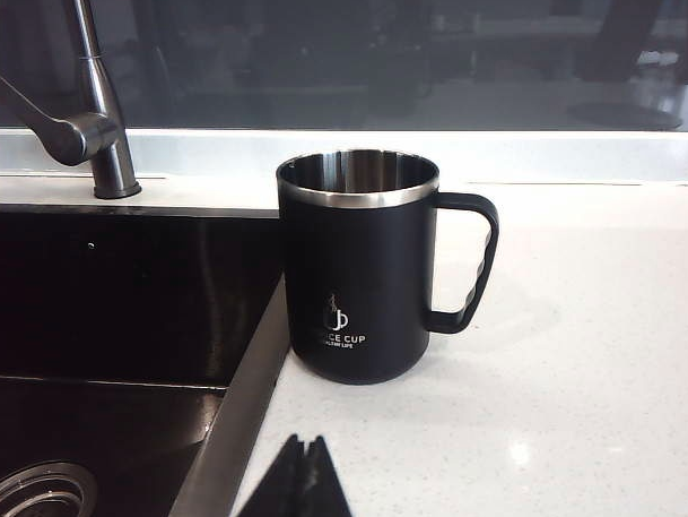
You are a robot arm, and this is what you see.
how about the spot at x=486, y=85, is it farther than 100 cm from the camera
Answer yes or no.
No.
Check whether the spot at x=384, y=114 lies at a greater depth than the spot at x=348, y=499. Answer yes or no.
Yes.
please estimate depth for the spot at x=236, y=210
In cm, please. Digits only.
50.3
